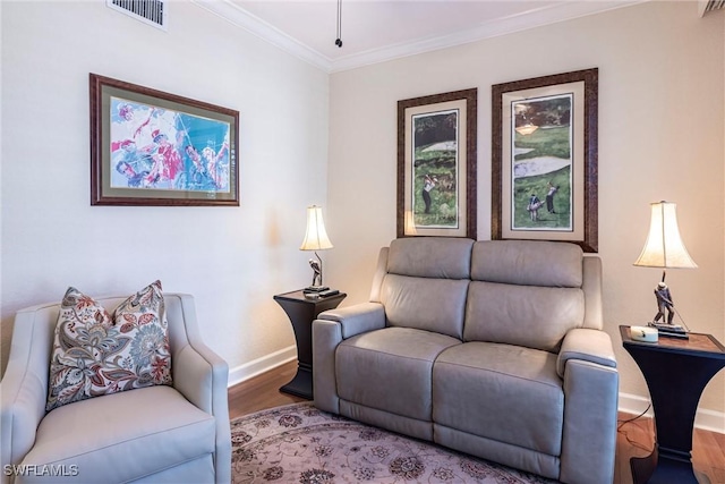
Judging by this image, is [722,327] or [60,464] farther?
[722,327]

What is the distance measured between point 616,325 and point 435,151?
5.88 ft

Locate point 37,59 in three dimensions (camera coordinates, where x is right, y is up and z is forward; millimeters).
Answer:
(-1576, 886, 2025)

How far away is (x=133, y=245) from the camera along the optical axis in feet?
8.02

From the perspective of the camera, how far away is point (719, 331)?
2.44 m

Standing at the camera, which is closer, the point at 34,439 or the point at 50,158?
the point at 34,439

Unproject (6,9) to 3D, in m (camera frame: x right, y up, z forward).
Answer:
(-1.65, 1.07, 1.93)

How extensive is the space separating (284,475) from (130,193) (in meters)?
1.75

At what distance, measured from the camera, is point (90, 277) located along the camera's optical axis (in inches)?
88.5

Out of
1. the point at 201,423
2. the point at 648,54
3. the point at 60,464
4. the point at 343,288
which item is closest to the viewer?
the point at 60,464

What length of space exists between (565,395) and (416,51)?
278 cm

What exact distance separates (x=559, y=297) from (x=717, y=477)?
3.49 ft

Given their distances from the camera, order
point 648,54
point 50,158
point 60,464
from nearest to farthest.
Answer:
1. point 60,464
2. point 50,158
3. point 648,54

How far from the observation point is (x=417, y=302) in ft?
9.37

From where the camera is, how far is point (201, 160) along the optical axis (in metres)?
2.80

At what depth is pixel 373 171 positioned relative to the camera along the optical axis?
369 centimetres

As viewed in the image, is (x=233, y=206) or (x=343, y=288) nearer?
(x=233, y=206)

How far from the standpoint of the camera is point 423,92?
3.44 m

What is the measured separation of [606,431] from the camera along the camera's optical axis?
5.86 ft

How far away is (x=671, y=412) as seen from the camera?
1.90m

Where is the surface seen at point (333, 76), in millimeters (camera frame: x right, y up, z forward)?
(-271, 1550, 3908)

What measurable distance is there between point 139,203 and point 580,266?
8.75 feet

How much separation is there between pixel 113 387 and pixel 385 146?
266cm
